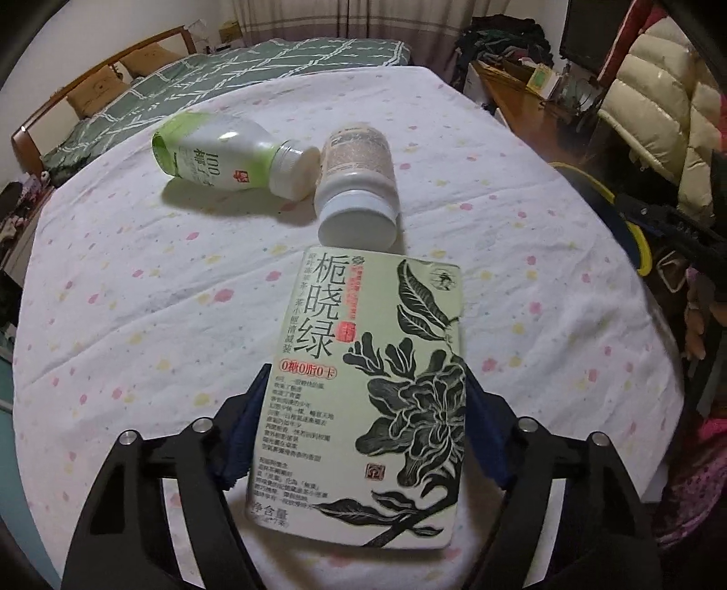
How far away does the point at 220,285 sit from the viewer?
0.496 feet

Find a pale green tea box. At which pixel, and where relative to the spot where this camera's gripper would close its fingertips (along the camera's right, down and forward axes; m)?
(368,390), offset (0.003, -0.004, -0.039)

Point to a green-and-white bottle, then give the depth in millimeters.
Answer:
[218, 157], 160 millimeters

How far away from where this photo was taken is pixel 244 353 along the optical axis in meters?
0.132

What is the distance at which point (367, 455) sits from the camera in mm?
78

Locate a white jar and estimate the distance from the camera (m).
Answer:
(357,182), 0.135 m

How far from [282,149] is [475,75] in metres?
1.787

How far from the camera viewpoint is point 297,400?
0.292ft

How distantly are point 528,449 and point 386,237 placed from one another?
0.388 feet

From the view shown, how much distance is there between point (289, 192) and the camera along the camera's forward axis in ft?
0.560

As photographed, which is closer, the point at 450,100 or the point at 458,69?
the point at 450,100

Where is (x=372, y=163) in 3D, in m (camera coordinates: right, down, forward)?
(0.006, -0.075, 0.141)

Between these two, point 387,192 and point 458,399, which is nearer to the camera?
point 458,399

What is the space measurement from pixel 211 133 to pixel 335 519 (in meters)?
0.231

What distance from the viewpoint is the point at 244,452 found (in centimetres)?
7.4

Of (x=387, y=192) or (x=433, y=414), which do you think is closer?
(x=433, y=414)

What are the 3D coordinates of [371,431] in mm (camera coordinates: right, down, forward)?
(4, 43, 83)

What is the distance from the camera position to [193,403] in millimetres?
117

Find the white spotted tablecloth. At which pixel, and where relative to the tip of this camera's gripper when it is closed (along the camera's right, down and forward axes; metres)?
(136, 295), offset (-0.152, -0.037, 0.015)

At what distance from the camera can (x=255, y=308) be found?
0.145 meters

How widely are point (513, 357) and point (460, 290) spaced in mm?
57
